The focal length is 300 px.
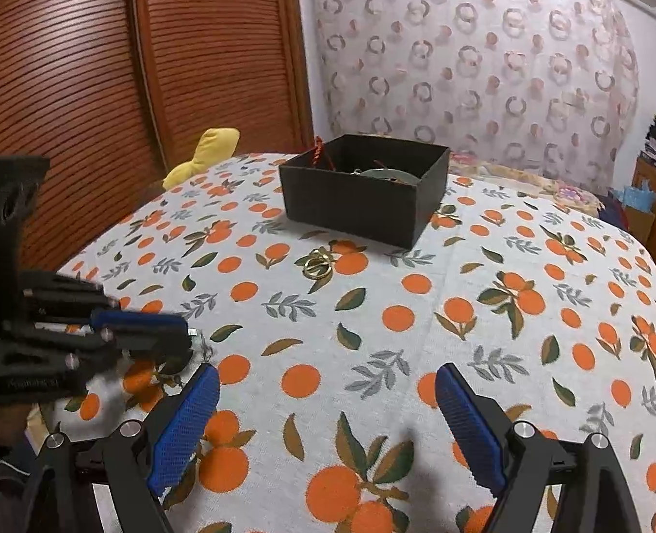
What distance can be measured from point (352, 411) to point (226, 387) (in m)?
0.071

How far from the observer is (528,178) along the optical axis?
3.406ft

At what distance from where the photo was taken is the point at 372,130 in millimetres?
2096

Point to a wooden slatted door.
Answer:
(87, 58)

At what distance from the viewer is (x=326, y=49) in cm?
184.1

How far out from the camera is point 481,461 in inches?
2.53

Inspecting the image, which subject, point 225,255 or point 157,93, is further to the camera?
point 157,93

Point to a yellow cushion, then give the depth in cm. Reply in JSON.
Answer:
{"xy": [205, 155], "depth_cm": 62.2}

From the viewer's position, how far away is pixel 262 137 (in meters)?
1.164

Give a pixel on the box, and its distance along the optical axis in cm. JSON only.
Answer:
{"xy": [353, 201], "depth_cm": 23.8}

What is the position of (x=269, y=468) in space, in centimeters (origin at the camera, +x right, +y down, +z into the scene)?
(-2.7, 9.3, 11.4)

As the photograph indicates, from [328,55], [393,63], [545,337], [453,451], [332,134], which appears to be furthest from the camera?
[332,134]

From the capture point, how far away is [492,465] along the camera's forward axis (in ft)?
0.189

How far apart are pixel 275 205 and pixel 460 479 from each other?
0.301 meters

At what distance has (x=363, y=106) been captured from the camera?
201.5cm

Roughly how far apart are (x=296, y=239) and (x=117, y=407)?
19.7 centimetres

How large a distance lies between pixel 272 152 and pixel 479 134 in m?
1.407

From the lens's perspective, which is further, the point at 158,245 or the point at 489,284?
the point at 158,245

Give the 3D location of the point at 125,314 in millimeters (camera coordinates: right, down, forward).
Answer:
(-112, 25, 137)

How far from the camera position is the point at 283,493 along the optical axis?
103 mm
